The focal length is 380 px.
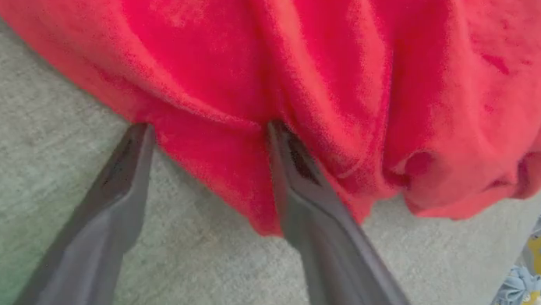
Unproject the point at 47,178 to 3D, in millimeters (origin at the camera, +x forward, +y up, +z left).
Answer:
(85, -7, 53)

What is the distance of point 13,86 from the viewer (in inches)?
3.16

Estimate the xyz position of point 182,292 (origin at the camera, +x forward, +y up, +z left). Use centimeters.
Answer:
(10.8, -3.9, 2.5)

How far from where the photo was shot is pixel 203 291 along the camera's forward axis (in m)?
0.112

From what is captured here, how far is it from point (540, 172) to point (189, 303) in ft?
0.472

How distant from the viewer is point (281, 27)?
0.311 ft

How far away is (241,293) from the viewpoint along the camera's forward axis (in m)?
0.119

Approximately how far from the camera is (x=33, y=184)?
83 mm

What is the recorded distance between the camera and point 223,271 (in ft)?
0.381

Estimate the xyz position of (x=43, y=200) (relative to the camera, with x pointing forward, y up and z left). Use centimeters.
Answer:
(8.4, -1.2, 5.3)

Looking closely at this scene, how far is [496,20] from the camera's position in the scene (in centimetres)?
14.8

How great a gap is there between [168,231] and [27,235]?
0.037 meters

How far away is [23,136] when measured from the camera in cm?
8.2

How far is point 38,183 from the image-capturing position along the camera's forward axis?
3.29 inches
